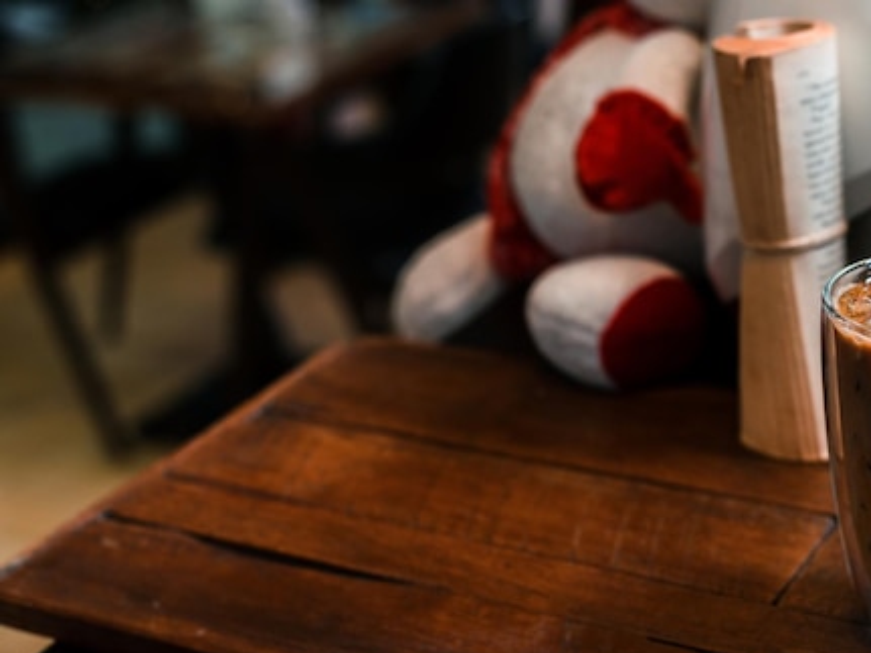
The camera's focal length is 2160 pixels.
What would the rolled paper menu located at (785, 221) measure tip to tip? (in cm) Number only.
19.0
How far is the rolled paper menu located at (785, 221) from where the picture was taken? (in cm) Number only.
93.1
